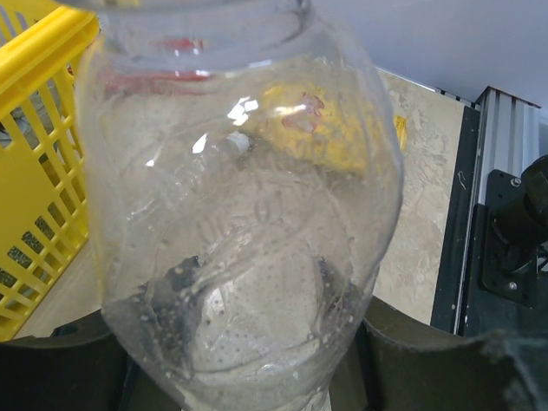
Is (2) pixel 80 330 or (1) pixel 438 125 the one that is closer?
(2) pixel 80 330

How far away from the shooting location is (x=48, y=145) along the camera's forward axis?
0.248 metres

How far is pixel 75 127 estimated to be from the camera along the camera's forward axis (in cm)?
26.8

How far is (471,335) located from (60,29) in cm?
47.3

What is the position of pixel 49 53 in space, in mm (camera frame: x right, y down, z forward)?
(-132, -90, 200)

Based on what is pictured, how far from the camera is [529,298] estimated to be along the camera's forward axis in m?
0.409

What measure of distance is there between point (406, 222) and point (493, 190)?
0.151 meters

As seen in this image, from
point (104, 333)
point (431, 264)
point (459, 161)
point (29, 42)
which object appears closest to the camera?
point (104, 333)

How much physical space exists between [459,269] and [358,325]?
41.6 centimetres

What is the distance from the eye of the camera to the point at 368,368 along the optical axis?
6.6cm

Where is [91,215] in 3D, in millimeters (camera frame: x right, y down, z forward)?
(-181, 10, 334)

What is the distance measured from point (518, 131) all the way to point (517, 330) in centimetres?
34.5

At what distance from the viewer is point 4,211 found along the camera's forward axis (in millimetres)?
236

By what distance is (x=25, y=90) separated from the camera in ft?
0.642

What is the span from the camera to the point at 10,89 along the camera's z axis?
186 millimetres

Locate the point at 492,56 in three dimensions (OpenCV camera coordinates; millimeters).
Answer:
(365, -249, 557)

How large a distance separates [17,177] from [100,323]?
0.702 feet

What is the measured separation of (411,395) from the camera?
0.053m

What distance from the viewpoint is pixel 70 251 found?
351 millimetres

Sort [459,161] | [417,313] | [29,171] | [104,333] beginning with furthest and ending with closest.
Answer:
[459,161] > [417,313] > [29,171] > [104,333]

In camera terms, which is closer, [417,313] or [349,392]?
[349,392]

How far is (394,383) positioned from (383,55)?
67.3cm

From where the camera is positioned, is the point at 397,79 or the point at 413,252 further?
the point at 397,79
